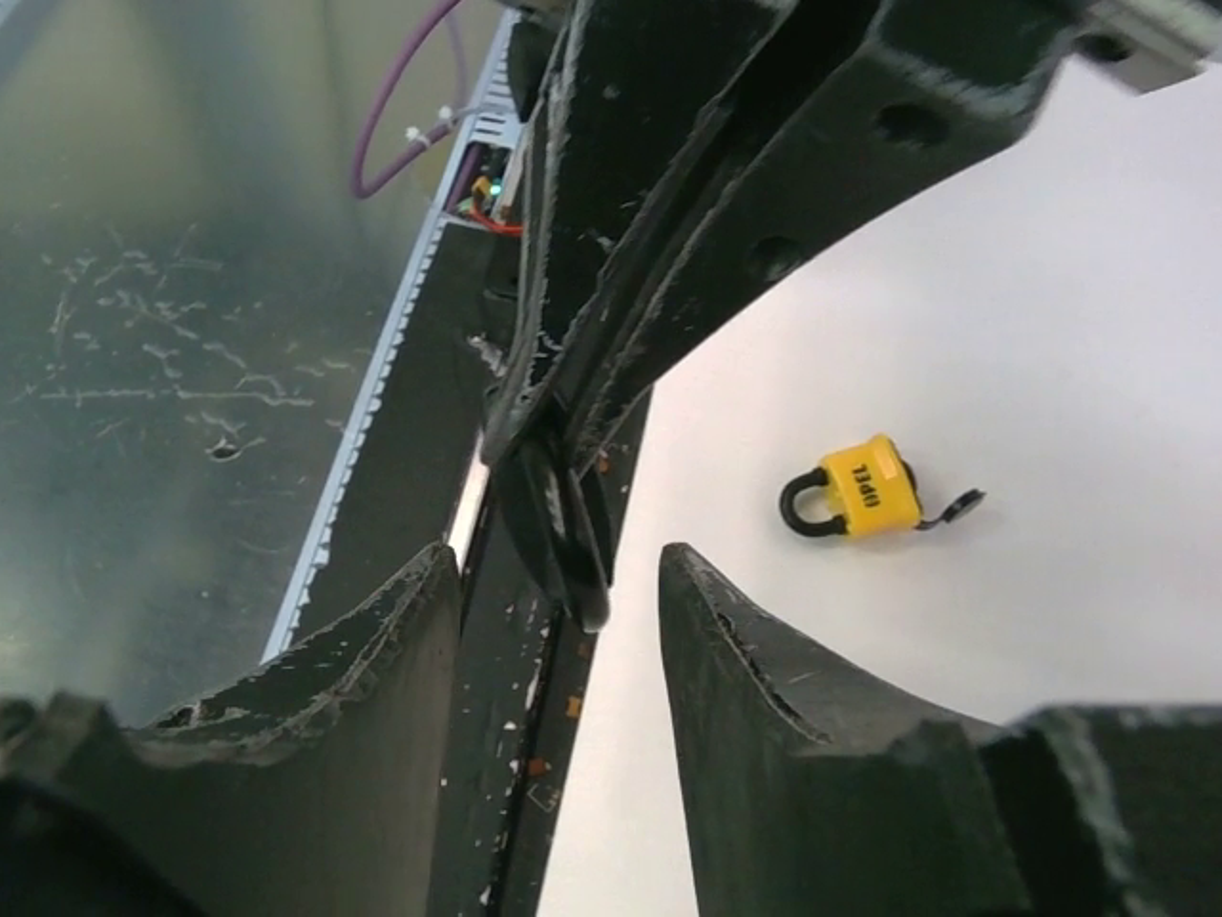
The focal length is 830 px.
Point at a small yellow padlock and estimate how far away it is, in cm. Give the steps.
Position in the image: (865, 478)
Edge pixels: (875, 437), (885, 532)
Apparent span = sqrt((885 - 875)**2 + (532 - 437)**2) = 96 px
Physical span ~ 4.8 cm
Depth = focal length * physical span / apparent span = 830 * 4.8 / 96 = 41.5 cm
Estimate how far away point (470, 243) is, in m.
0.492
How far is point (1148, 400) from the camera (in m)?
0.465
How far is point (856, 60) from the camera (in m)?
0.085
